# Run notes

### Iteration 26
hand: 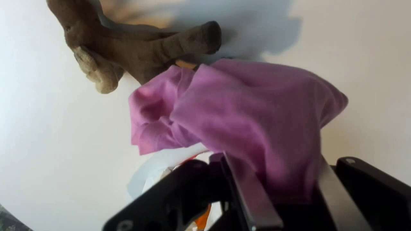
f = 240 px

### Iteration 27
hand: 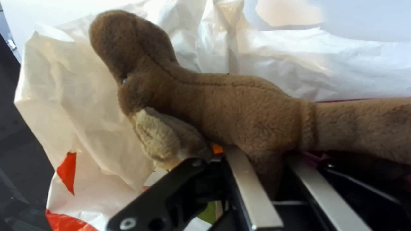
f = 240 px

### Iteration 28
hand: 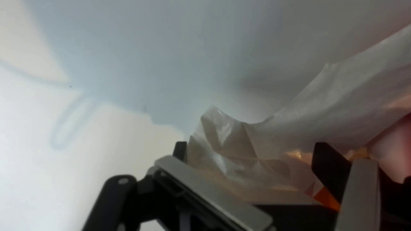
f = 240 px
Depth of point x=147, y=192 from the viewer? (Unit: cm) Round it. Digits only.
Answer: 11
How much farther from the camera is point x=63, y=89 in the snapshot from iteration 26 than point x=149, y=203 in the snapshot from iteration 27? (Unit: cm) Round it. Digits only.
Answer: 26
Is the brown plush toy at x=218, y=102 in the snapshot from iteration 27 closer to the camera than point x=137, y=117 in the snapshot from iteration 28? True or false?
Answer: true
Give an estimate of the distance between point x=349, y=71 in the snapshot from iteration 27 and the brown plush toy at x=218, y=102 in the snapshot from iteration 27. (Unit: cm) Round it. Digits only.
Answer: 11
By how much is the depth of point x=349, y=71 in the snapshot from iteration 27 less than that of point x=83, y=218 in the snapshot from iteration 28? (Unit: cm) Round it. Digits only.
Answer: 12
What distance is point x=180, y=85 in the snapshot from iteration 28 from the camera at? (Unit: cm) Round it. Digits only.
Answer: 16
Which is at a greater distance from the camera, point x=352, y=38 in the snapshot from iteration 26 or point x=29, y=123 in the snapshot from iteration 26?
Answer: point x=29, y=123 in the snapshot from iteration 26
